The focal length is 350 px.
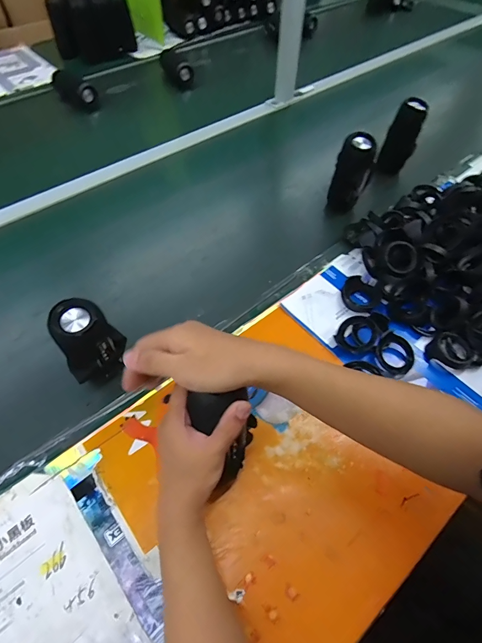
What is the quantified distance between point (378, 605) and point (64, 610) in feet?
1.111

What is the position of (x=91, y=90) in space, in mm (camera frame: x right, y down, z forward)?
(-437, -676, 1031)

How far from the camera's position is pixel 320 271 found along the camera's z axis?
66.2 cm

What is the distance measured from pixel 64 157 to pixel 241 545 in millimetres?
1277

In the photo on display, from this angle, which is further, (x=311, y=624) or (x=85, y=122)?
(x=85, y=122)

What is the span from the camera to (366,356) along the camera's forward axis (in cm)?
55.1

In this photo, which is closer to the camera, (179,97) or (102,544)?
(102,544)

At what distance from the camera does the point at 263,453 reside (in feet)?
1.557

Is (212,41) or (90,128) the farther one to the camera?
(212,41)

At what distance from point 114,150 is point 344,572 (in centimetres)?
134.1

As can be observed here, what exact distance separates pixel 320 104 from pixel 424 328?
2.693 ft

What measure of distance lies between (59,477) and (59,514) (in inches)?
1.73

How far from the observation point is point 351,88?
1.057 metres

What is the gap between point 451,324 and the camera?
1.875ft

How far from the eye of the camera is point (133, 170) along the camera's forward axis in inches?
38.69

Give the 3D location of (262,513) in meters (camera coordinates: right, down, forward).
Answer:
(0.027, 0.236, 0.434)

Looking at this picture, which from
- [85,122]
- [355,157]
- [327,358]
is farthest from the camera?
[85,122]

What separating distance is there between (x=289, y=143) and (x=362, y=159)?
0.476 metres

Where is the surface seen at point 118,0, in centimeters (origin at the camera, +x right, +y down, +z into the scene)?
(-40.7, -106.9, 117.6)

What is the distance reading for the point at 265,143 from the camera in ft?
3.574

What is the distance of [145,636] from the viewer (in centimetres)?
37.0

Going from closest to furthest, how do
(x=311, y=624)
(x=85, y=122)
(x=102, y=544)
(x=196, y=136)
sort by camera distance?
(x=311, y=624) < (x=102, y=544) < (x=196, y=136) < (x=85, y=122)

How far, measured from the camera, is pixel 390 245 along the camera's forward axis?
585 mm
